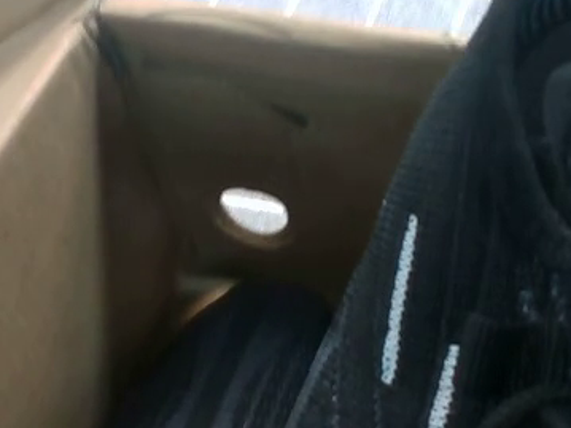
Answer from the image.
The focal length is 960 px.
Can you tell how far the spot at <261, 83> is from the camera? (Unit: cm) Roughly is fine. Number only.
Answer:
27
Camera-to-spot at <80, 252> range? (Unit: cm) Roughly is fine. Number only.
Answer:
29
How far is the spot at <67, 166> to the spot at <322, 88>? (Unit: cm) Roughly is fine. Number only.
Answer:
7
